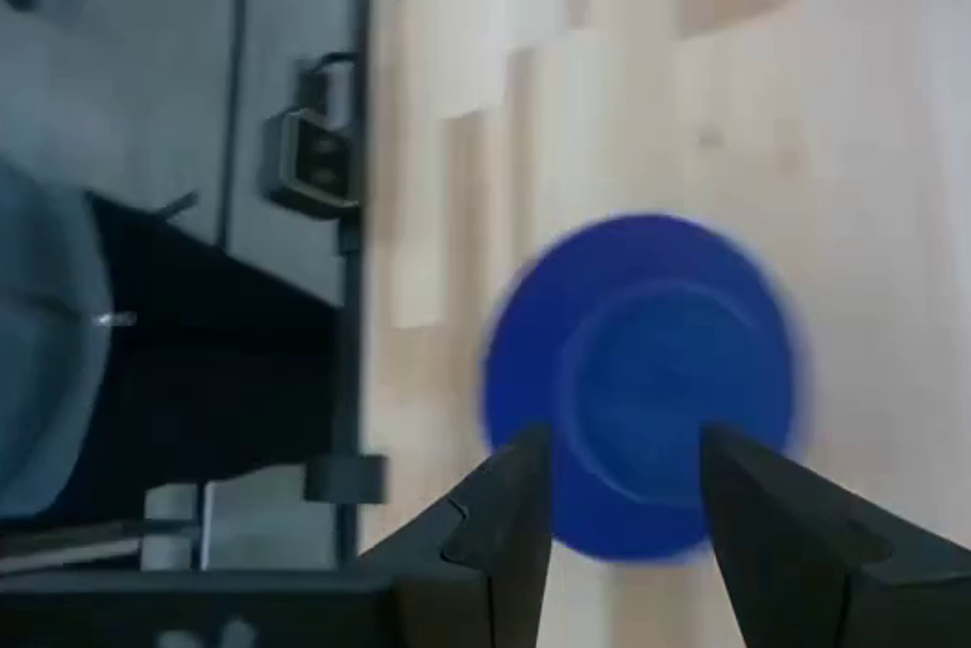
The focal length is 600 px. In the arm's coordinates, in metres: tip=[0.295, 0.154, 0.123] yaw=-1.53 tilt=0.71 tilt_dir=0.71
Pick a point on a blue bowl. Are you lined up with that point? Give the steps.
Blue bowl: at (644, 384)
Spot straight below the gripper: (757, 442)
Offset right in the picture ≈ -0.045 m
Offset up in the picture ≈ 0.024 m
Picture right, in the arm's axes = (cos(yaw), sin(yaw)) = (cos(-1.53), sin(-1.53)) = (0.041, -0.999)
Picture up, in the arm's axes = (-sin(yaw), cos(yaw)) = (0.999, 0.041)
Move = offset right * picture right + offset up * picture up = -0.045 * (0.041, -0.999) + 0.024 * (0.999, 0.041) = (0.022, 0.046) m
Target = tip + move = (0.295, 0.154) + (0.022, 0.046) = (0.317, 0.200) m
Length of the move = sqrt(0.022^2 + 0.046^2) = 0.051 m
Lined up (within 0.02 m)? 0.051 >= 0.02, so no
